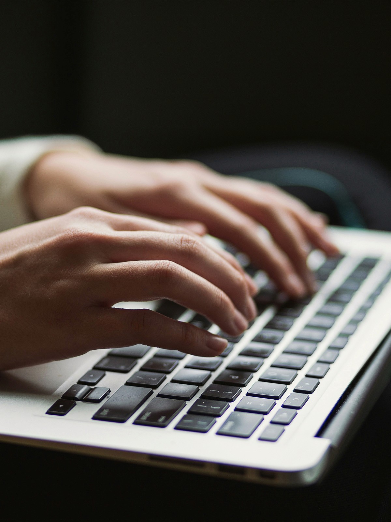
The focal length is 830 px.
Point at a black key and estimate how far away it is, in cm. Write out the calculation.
Position in the image: (122, 403)
Edge pixels: (94, 419), (150, 389)
Span in the image = sqrt((150 - 94)^2 + (419 - 389)^2) = 64 px
Physical span ≈ 2.9 cm
Distance from the camera = focal length * physical span / span in the image = 830 * 2.9 / 64 = 37.6 cm
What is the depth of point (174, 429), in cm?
36.9
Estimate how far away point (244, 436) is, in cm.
36.0
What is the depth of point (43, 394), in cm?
39.8
